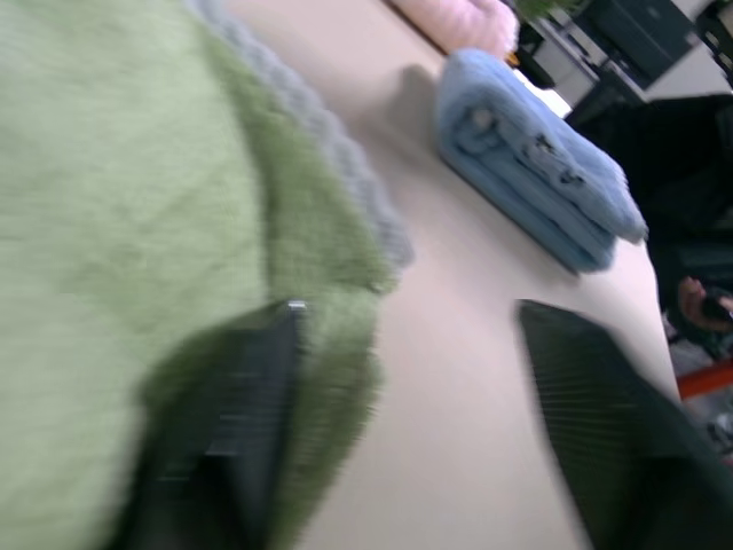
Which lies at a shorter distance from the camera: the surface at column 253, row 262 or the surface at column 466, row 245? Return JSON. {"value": "surface at column 253, row 262"}
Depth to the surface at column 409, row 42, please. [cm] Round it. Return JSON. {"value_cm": 41}
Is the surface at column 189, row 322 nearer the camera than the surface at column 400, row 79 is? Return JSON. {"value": true}
